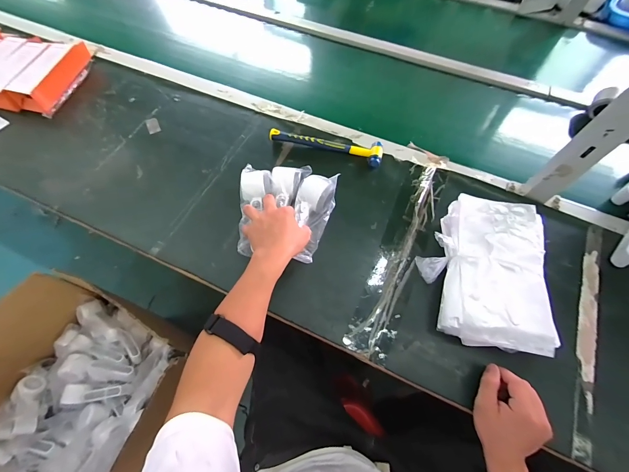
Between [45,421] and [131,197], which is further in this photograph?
[45,421]

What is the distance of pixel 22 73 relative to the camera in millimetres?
660

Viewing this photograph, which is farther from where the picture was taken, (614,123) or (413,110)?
(413,110)

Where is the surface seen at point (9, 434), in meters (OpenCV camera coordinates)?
(-0.667, 0.434, 0.640)

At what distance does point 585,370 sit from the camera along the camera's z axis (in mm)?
451

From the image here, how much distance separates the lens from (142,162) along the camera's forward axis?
634 millimetres

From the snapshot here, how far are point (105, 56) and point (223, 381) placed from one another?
906 mm

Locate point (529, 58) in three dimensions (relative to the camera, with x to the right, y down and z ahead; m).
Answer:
(0.711, -0.586, 0.966)

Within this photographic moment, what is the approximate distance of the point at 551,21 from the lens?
2.908ft

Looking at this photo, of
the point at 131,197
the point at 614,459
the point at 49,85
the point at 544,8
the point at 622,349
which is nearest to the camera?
the point at 614,459

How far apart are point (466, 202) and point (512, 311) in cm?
18.8

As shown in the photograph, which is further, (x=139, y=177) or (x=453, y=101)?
(x=453, y=101)

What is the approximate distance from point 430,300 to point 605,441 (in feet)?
0.97

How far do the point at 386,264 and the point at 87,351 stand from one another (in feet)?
2.59

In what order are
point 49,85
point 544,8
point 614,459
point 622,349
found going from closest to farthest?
point 614,459 < point 622,349 < point 49,85 < point 544,8

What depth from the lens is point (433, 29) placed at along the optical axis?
1.28 meters

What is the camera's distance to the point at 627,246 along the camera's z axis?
0.51 meters

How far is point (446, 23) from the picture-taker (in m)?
1.21

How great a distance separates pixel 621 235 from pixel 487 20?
88.0cm

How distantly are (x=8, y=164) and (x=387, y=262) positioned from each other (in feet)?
2.67

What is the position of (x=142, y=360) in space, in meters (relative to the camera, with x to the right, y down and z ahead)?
(-0.464, 0.336, 0.787)

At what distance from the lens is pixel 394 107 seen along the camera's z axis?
91.3 cm

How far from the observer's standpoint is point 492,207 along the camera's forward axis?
0.51 metres
